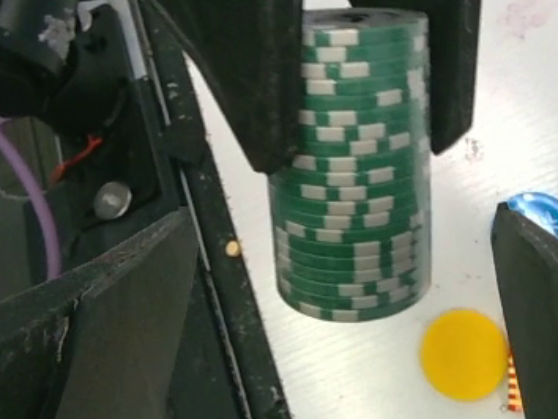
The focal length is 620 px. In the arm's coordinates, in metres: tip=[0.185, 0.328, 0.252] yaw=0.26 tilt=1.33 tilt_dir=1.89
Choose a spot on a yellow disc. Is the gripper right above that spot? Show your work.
Yellow disc: pixel (464, 348)
Spot straight below the gripper: (343, 225)
Gap right in the picture ≈ 0.003 m
Gap up in the picture ≈ 0.001 m
Picture right, in the arm's axes = (cos(yaw), sin(yaw)) = (cos(0.26), sin(0.26)) = (0.966, 0.257)
Picture up, in the arm's axes = (-sin(yaw), cos(yaw)) = (-0.257, 0.966)
Move = gap right × picture right + gap up × picture up = 0.003 × (0.966, 0.257) + 0.001 × (-0.257, 0.966) = (0.003, 0.002) m
New position = tip + move = (0.185, 0.328) + (0.003, 0.002) = (0.188, 0.330) m
Distance to move = √(0.003² + 0.002²) = 0.004 m
Lined up (within 0.02 m)? 0.004 < 0.02, so yes
